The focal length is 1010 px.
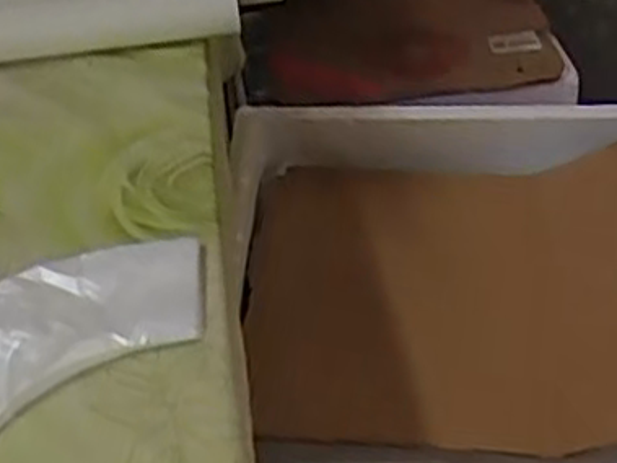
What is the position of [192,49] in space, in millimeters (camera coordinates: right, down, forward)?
(-75, -120, 670)

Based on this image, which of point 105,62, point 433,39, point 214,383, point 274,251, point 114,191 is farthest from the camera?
point 433,39

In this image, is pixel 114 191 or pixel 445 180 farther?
pixel 445 180

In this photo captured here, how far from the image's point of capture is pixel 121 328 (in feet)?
1.592

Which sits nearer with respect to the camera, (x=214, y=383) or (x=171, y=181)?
(x=214, y=383)

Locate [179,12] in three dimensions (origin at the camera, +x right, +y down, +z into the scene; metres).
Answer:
(-0.083, -0.143, 0.662)

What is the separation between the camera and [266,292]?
844 mm

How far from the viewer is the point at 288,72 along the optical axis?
108.6cm

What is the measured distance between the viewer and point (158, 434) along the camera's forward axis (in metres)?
0.449

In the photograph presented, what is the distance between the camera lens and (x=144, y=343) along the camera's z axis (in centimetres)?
48.1

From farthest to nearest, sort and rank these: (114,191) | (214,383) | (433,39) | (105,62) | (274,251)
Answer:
(433,39) → (274,251) → (105,62) → (114,191) → (214,383)

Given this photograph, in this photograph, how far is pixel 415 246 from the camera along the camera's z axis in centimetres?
85.4

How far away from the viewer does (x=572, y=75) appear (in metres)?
1.142

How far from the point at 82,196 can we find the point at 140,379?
0.458 ft

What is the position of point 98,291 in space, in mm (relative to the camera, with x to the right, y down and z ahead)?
(-100, 28, 502)

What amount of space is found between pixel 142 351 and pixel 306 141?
1.413 ft

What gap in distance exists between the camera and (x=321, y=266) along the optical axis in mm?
848

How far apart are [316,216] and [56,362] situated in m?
0.406

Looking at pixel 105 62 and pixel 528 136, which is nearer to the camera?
pixel 105 62

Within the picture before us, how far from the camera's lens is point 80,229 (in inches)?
21.67

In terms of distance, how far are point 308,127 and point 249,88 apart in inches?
9.79

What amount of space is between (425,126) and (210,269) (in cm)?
40.7

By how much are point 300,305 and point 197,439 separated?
1.327ft
